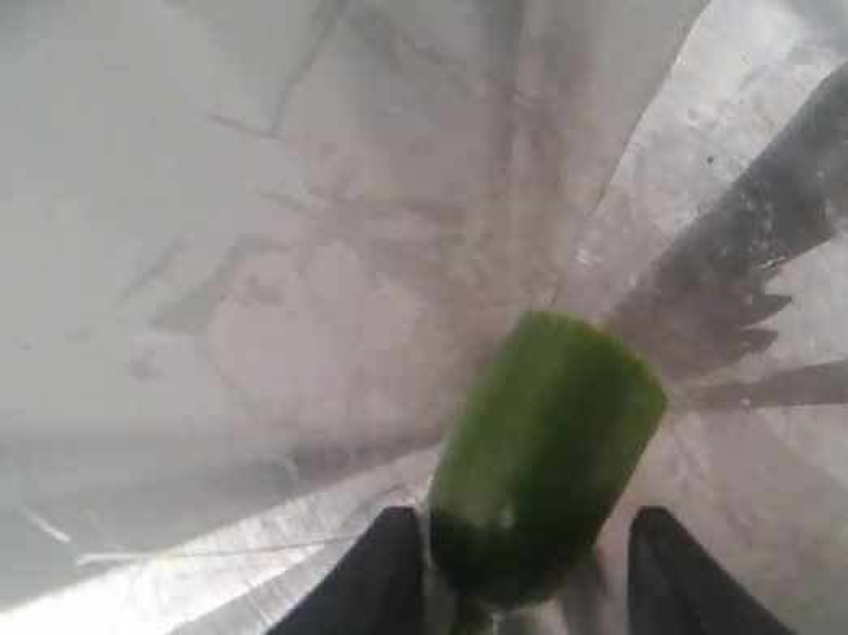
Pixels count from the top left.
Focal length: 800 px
sideways and up-down gripper shift to the vegetable (cm)	0.2 to the right / 1.8 up
the vegetable depth value (cm)	11.4
